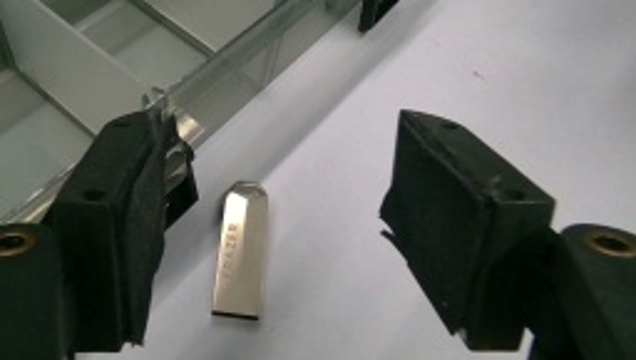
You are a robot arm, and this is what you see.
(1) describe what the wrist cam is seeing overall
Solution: Two black gripper fingers are open on either side of a small silver metal object lying on a white surface. A clear-walled container with dividers sits in the upper left, and the rest of the surface is mostly empty.
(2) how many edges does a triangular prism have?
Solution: Nine.
(3) depth from camera for point (85, 26)
Roughly is fine.
Solution: 0.17 metres.
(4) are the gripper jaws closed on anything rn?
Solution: No, they're open.
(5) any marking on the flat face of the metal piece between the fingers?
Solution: Yes, lettering running along its length.
